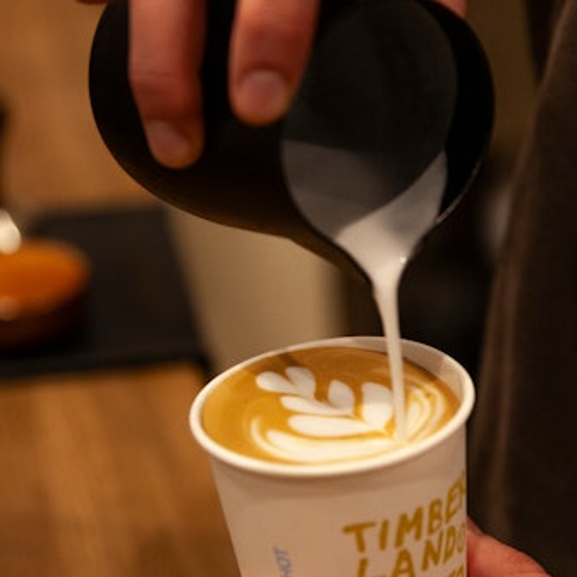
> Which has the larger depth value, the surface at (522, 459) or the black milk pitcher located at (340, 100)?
The surface at (522, 459)
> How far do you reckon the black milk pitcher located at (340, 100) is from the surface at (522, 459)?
229 mm
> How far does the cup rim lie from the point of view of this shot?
494 mm
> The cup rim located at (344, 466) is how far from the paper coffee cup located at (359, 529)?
21 mm
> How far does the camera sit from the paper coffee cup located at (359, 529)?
504 mm
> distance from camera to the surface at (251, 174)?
523 mm
